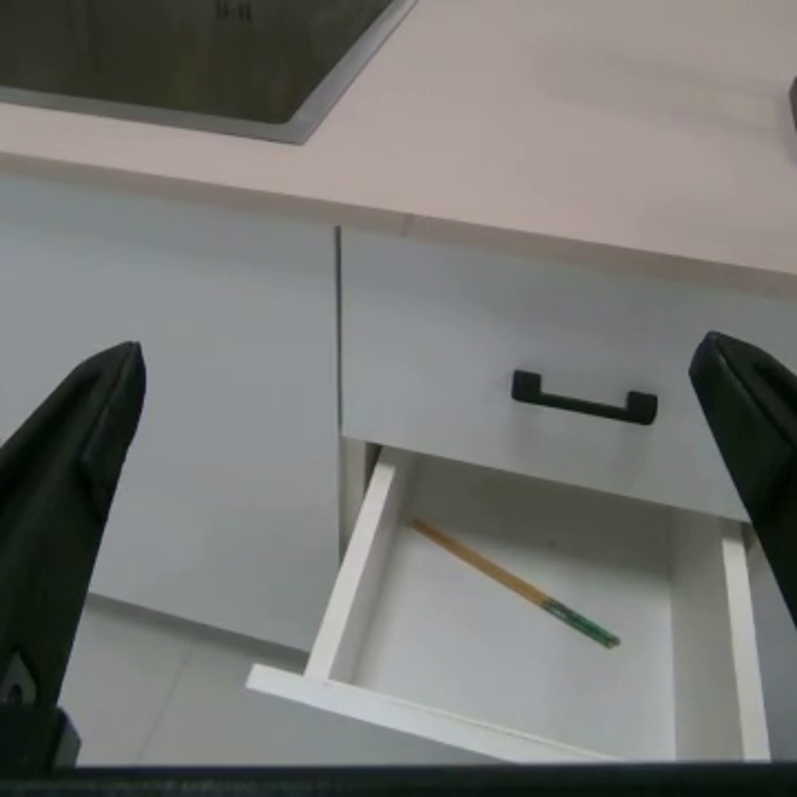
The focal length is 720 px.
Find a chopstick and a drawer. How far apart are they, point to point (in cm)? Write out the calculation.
Chopstick: pixel (559, 609), depth ≈ 71.0 cm
Drawer: pixel (450, 665), depth ≈ 67.6 cm
Offset across the image ≈ 11.9 cm
Depth offset = 71.0 - 67.6 = 3.4 cm
Straight-line distance = √(offset across the image² + depth offset²) = √(11.9² + 3.4²) = 12.4 cm
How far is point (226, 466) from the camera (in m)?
0.694
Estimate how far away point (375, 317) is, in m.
0.533
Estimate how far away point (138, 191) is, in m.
0.491
